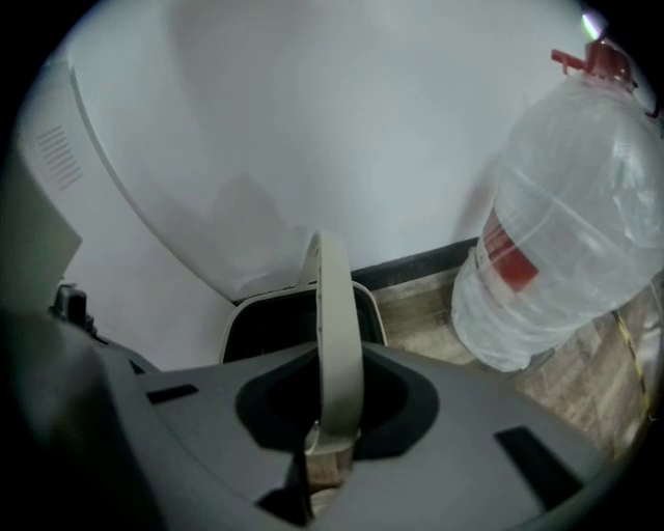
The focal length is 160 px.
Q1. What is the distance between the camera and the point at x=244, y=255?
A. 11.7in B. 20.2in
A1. A.

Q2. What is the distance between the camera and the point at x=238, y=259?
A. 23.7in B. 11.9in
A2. B.

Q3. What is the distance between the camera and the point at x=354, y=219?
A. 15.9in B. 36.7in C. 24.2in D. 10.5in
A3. D.

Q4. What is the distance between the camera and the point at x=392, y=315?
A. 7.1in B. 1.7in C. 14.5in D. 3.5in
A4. C.

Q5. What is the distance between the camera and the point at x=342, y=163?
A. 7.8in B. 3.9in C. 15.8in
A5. A.

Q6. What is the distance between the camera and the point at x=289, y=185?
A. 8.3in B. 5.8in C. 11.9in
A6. A.

